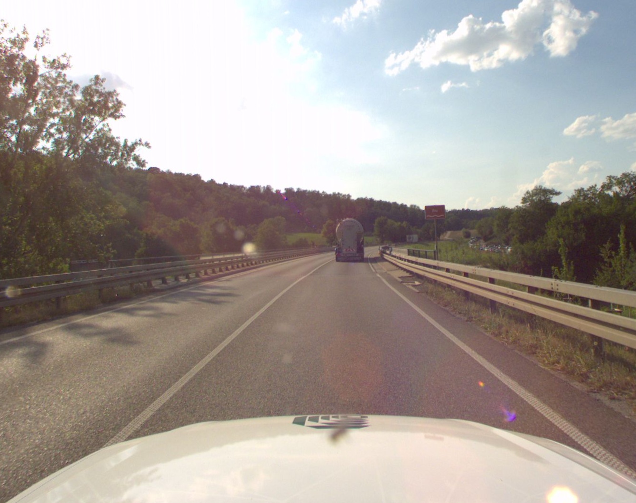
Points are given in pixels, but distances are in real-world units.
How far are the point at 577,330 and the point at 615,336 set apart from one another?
77 centimetres

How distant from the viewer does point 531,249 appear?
47156mm

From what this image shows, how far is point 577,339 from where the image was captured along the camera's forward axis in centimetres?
580

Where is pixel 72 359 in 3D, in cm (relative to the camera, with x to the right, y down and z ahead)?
(-330, 143, 627)

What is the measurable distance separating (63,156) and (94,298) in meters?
23.7

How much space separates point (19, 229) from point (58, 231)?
18.0 ft

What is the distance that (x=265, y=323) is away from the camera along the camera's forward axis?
8877 millimetres

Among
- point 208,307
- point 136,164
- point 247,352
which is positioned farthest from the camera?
point 136,164

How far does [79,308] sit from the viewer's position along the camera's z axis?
11.5 metres

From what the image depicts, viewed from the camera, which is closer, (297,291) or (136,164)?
(297,291)

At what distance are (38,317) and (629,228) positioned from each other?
1942 inches

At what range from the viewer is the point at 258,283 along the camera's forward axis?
59.5 ft

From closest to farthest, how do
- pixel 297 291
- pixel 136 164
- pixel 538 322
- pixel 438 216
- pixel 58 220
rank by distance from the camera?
1. pixel 538 322
2. pixel 297 291
3. pixel 438 216
4. pixel 58 220
5. pixel 136 164

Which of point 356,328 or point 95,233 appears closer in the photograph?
point 356,328

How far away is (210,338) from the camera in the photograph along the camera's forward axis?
24.6 ft

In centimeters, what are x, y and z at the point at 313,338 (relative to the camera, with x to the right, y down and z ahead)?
(-8, 138, 746)

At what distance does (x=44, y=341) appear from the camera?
7.60 metres

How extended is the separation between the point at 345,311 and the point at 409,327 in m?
2.22

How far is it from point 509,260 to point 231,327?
144 feet

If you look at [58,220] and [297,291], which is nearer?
[297,291]

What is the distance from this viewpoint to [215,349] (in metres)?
6.69

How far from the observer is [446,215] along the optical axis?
20.3 m

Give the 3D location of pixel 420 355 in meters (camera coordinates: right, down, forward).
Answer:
(1.38, 1.38, 6.25)
